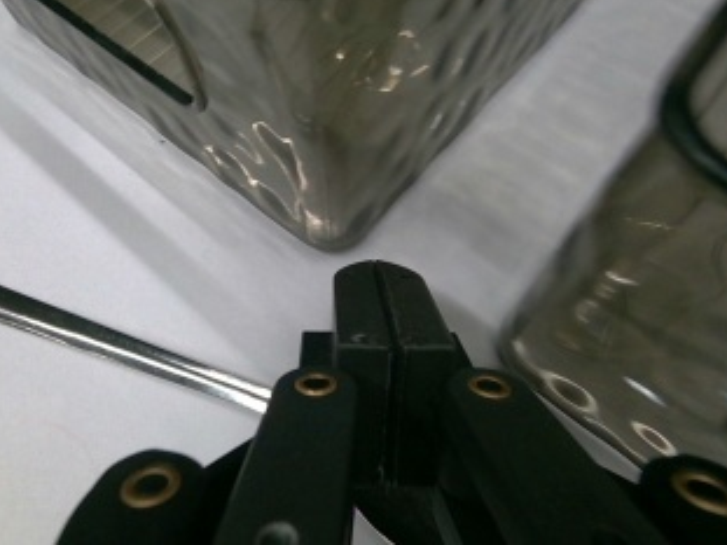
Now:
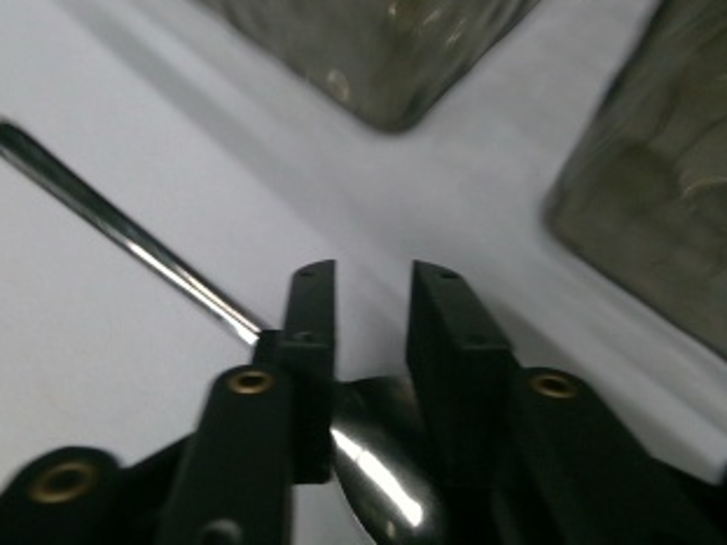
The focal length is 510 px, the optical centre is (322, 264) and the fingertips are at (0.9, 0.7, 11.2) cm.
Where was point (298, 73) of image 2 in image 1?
[232, 186]
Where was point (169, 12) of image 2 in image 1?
[90, 113]
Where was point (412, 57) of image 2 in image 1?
[353, 183]
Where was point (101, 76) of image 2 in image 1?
[9, 185]
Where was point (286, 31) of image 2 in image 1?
[216, 147]
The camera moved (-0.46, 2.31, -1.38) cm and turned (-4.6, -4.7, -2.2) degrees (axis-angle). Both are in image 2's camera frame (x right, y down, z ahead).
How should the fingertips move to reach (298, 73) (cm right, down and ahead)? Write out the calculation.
Same point in image 1: (232, 186)
Lens distortion: small
With the camera's turn undone = (232, 186) rotated by (4.6, 4.7, 2.2) degrees = (277, 142)
Disparity in y = 142 - 73 = 69 px
Pixels from centre = 142 - 264 = -122 px
Depth = (focal length × move down - pixels from centre × move ahead) / disparity = (510 × 2.31 - (-122) × (-1.38)) / 69 = (1178.1 - 168.36) / 69 = 1009.74 / 69 = 14.6 cm
Right of the camera = (x - centre x) × depth / focal length = (298 - 322) × 14.6 / 510 = -0.7 cm
Down from the camera = (y - centre y) × depth / focal length = (73 - 264) × 14.6 / 510 = -5.5 cm
From the fingertips = (right, down, depth) - fingertips = (-0.7, -5.5, 14.6) - (0.9, 0.7, 11.2) = (-1.6, -6.2, 3.4) cm
Would closing now pinch that exact spot? no
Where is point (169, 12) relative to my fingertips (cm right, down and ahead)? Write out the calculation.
Same point in image 1: (90, 113)
Lens distortion: small
With the camera's turn undone = (90, 113) rotated by (4.6, 4.7, 2.2) degrees = (140, 65)
Disparity in y = 65 - 12 = 53 px
Pixels from centre = 65 - 264 = -199 px
Depth = (focal length × move down - pixels from centre × move ahead) / disparity = (510 × 2.31 - (-199) × (-1.38)) / 53 = (1178.1 - 274.62) / 53 = 903.48 / 53 = 17.0 cm
Right of the camera = (x - centre x) × depth / focal length = (169 - 322) × 17.0 / 510 = -5.1 cm
Down from the camera = (y - centre y) × depth / focal length = (12 - 264) × 17.0 / 510 = -8.4 cm
From the fingertips = (right, down, depth) - fingertips = (-5.1, -8.4, 17.0) - (0.9, 0.7, 11.2) = (-6.0, -9.1, 5.8) cm
Would closing now pinch that exact spot? no
